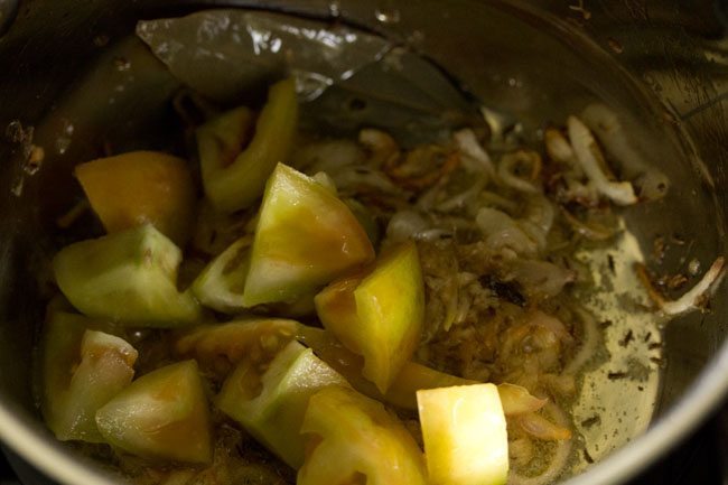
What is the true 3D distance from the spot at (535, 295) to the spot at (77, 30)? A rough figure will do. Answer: Just about 0.14 m.
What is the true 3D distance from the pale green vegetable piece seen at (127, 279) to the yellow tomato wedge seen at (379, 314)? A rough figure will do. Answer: Just about 0.06 m.
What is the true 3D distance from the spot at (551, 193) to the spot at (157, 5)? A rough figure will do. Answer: Just about 0.12 m.
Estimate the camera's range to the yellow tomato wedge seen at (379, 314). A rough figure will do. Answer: The depth is 0.34 m.
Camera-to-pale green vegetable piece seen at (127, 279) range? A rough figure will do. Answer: I'd say 0.36 m.
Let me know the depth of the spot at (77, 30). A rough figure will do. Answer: Somewhere near 0.38 m.
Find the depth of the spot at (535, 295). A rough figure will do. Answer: Roughly 0.38 m from the viewpoint.
